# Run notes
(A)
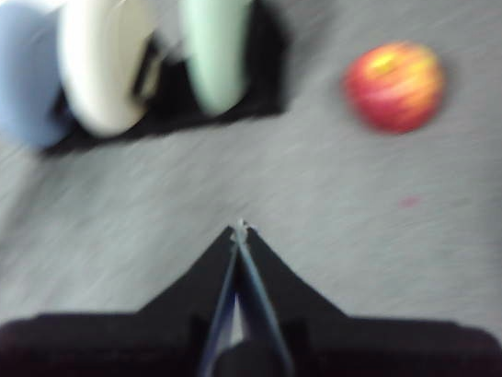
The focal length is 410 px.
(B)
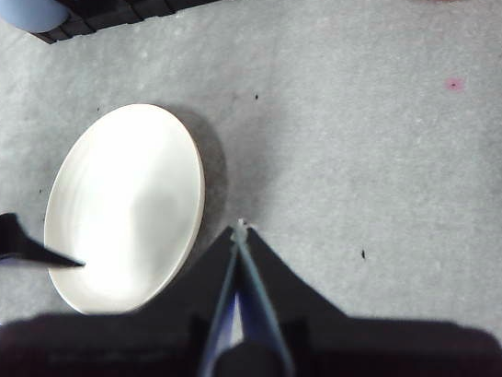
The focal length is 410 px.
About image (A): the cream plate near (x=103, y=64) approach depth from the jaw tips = 32 cm
